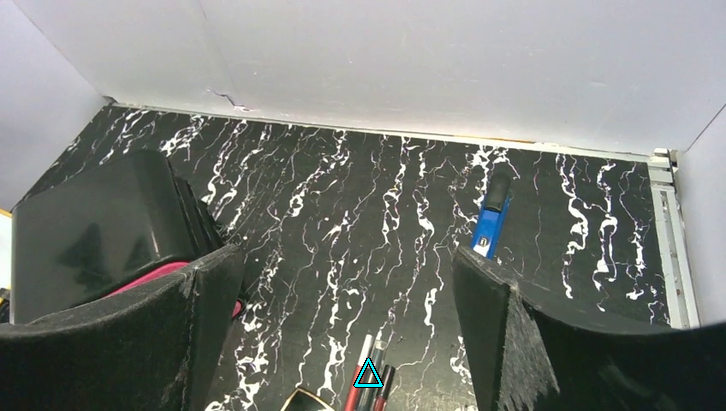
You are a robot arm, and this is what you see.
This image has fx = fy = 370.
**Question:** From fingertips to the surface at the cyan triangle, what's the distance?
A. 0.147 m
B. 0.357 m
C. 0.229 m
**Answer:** B. 0.357 m

